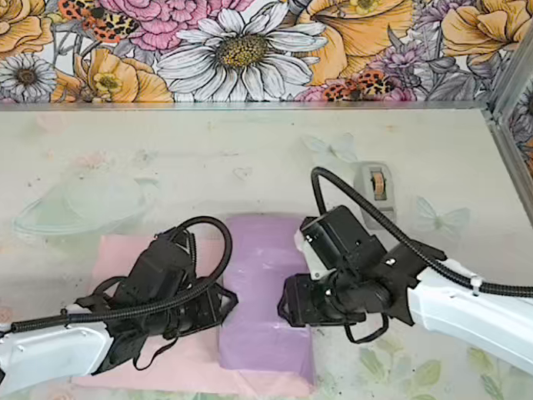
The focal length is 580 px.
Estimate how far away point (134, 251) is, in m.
1.024
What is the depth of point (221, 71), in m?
1.225
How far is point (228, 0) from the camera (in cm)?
109.7
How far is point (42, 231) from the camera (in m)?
1.052
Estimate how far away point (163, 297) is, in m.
0.711
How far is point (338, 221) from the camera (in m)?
0.684
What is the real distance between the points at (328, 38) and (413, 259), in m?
0.652
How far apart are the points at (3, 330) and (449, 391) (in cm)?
66.9
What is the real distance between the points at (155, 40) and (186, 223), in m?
0.481
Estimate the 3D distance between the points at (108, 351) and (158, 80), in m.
0.717
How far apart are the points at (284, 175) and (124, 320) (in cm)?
53.9
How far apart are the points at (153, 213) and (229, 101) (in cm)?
34.0
